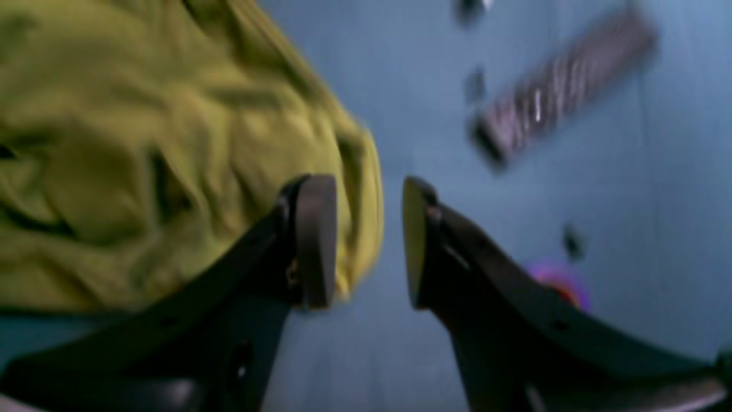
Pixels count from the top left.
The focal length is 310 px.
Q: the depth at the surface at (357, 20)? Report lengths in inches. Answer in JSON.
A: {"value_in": 9.0}
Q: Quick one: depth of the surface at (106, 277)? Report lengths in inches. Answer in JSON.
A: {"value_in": 7.9}
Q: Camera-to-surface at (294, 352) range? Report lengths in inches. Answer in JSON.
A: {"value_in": 8.3}
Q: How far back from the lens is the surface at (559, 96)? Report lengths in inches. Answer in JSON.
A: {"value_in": 8.8}
